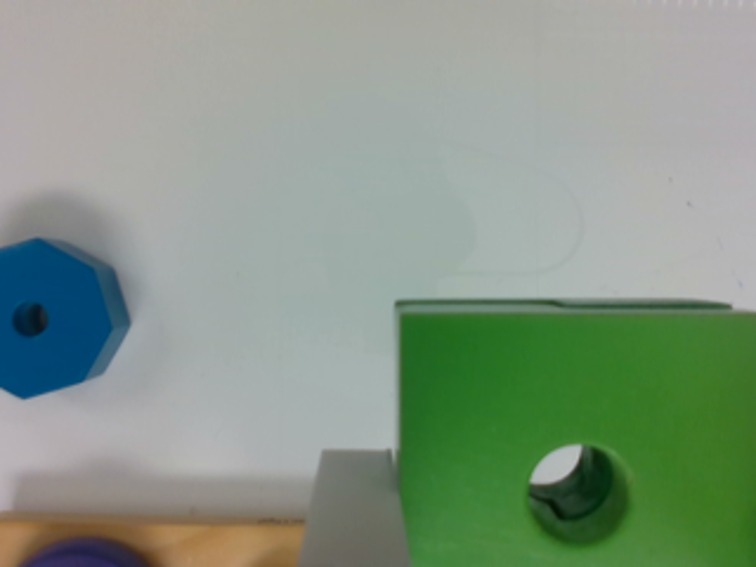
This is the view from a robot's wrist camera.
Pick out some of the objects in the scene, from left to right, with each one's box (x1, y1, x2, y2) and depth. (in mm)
1. blue hexagonal block: [0, 239, 130, 399], 337 mm
2. wooden board: [0, 517, 305, 567], 345 mm

